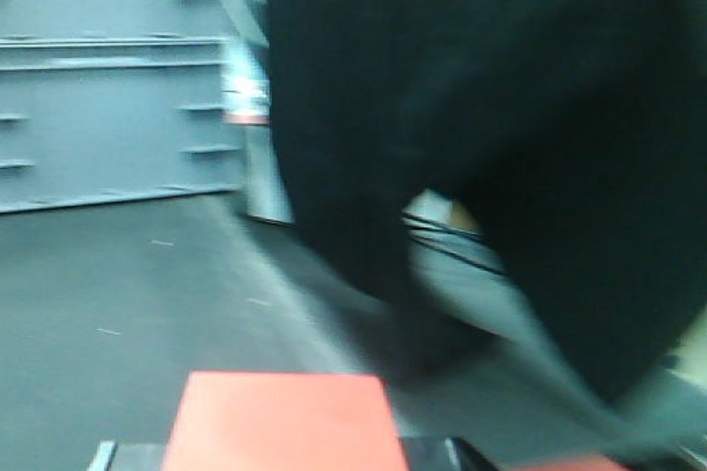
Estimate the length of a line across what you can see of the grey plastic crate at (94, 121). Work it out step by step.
True size ≈ 23.5 cm
Endpoints: (89, 41), (101, 202)
Size in the image = √((101 − 89)² + (202 − 41)²) = 161 px
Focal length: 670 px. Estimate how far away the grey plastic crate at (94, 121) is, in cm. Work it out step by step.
Distance from the camera = focal length × true size / size in the image = 670 × 23.5 / 161 = 97.8 cm
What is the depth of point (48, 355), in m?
0.641
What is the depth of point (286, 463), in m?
0.089
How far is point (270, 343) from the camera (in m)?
0.675
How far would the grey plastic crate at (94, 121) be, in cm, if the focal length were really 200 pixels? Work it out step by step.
Distance from the camera = focal length × true size / size in the image = 200 × 23.5 / 161 = 29.2 cm
